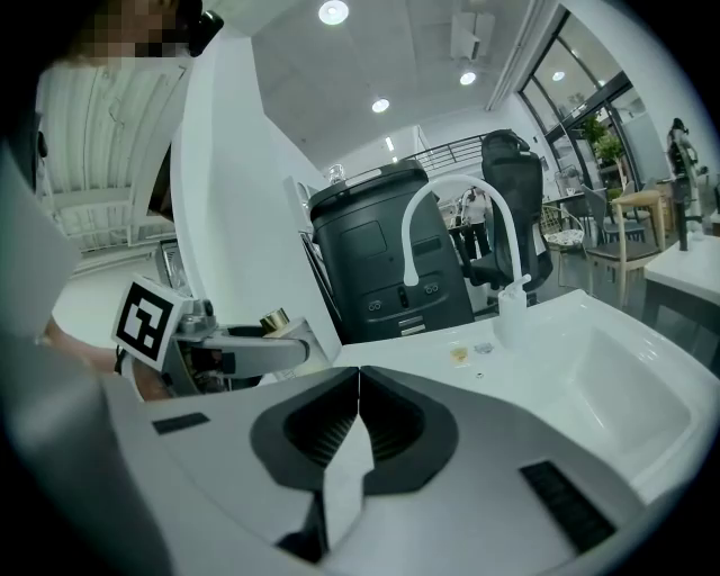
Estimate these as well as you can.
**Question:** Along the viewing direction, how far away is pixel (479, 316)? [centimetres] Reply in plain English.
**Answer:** Pixel (479, 316) lies at roughly 107.0 cm from the camera.

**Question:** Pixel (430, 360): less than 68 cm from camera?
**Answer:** yes

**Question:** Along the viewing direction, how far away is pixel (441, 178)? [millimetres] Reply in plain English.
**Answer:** Relative to the camera, pixel (441, 178) sits at a depth of 250 mm.

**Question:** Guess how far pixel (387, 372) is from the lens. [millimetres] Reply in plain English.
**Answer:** The camera sees pixel (387, 372) at a depth of 91 mm.

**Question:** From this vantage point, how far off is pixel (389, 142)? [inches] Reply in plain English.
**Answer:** In this image, the depth of pixel (389, 142) is roughly 177.6 in.

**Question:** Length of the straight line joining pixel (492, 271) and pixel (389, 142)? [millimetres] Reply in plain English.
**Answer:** The 3D distance between pixel (492, 271) and pixel (389, 142) comes to 5889 mm.

